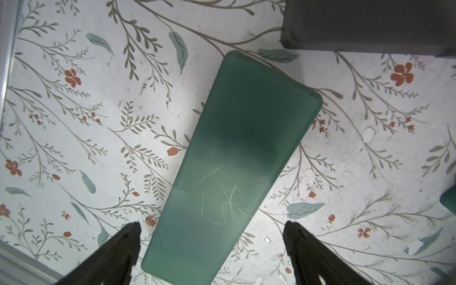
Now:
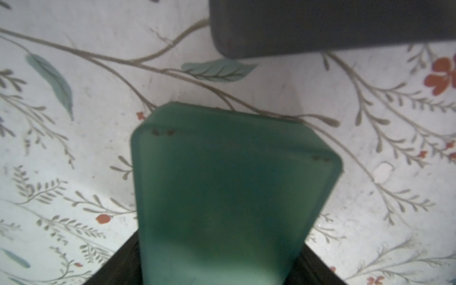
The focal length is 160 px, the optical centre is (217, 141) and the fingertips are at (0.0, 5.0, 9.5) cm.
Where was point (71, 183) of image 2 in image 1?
[160, 119]
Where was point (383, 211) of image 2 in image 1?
[369, 166]
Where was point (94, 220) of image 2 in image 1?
[165, 152]
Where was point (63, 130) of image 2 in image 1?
[172, 79]
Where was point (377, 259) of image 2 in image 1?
[365, 210]
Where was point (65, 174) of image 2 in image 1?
[160, 111]
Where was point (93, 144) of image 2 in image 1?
[187, 92]
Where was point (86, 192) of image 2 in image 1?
[169, 127]
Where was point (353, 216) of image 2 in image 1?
[349, 168]
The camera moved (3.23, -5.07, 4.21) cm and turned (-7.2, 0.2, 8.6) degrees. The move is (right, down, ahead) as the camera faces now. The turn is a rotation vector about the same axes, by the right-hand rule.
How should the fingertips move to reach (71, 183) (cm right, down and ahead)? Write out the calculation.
Match in image 1: (160, 119)
Lens distortion: small
With the camera's turn undone = (160, 119) rotated by (7.2, -0.2, -8.6) degrees = (154, 107)
Disparity in x = 154 - 71 = 83 px
Pixels from centre = 154 - 217 = -63 px
Depth = (focal length * move right - pixels from centre * move ahead) / disparity = (160 * 3.23 - (-63) * 4.21) / 83 = (516.8 - (-265.23)) / 83 = 782.03 / 83 = 9.4 cm
Right of the camera = (x - centre x) * depth / focal length = (71 - 217) * 9.4 / 160 = -8.6 cm
Down from the camera = (y - centre y) * depth / focal length = (183 - 141) * 9.4 / 160 = 2.5 cm
Offset = (right, down, depth) - fingertips = (-8.6, 2.5, 9.4) - (0.0, 5.0, 9.5) = (-8.6, -2.5, -0.1) cm
Between the fingers? no
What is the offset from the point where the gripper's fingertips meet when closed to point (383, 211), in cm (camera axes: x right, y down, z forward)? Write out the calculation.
Match in image 1: (369, 166)
Lens distortion: small
With the camera's turn undone = (369, 166) rotated by (7.2, -0.2, -8.6) degrees = (368, 123)
Disparity in y = 123 - 211 = -88 px
Pixels from centre = 123 - 141 = -18 px
Depth = (focal length * move down - pixels from centre * move ahead) / disparity = (160 * (-5.07) - (-18) * 4.21) / (-88) = (-811.2 - (-75.78)) / (-88) = -735.42 / (-88) = 8.4 cm
Right of the camera ~ 8.9 cm
Down from the camera ~ 3.5 cm
Offset = (right, down, depth) - fingertips = (8.9, 3.5, 8.4) - (0.0, 5.0, 9.5) = (8.9, -1.5, -1.1) cm
Between the fingers? no
